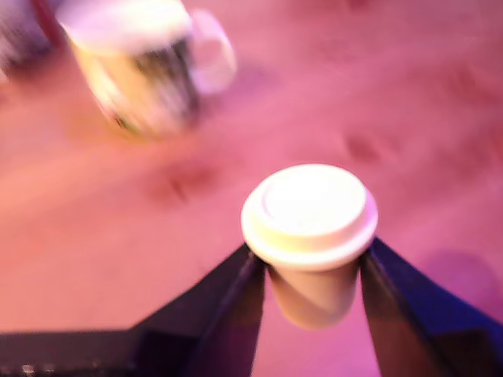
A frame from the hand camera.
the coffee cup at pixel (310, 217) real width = 3.0 centimetres
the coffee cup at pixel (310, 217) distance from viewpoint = 10.6 centimetres
